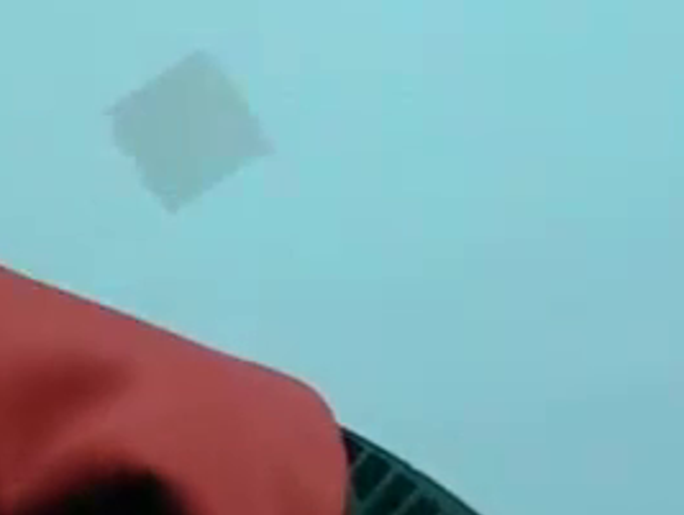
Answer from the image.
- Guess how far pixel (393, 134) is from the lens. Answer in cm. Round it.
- 49 cm
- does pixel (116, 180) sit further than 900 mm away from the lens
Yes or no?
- no
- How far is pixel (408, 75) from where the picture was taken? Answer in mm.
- 489 mm
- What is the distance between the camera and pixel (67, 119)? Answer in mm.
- 501 mm
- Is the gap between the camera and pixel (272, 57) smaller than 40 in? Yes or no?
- yes
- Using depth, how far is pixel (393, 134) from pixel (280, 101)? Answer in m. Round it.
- 0.05 m
